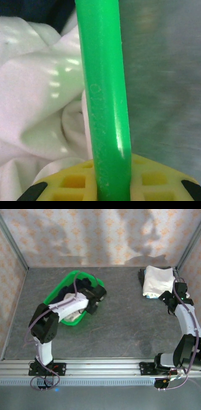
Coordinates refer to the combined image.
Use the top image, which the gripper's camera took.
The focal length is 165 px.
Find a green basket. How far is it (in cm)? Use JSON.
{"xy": [101, 83], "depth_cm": 5.2}
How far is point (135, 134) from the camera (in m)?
0.163
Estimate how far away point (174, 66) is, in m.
0.137
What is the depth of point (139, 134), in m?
0.161
